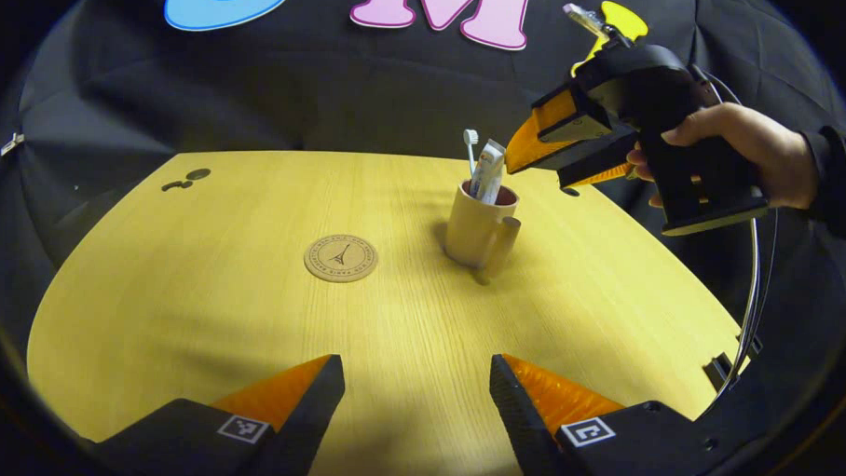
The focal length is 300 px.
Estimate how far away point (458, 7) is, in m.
0.403
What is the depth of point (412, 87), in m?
0.533
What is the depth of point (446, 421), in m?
0.197
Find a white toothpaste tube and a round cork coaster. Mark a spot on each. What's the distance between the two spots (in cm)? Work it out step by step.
White toothpaste tube: at (490, 165), depth ≈ 30.9 cm
Round cork coaster: at (341, 256), depth ≈ 35.4 cm
Offset in the image plane ≈ 20.8 cm
Depth offset = 35.4 − 30.9 = 4.5 cm
Distance = √(offset in the image plane² + depth offset²) = √(20.8² + 4.5²) = 21.3 cm
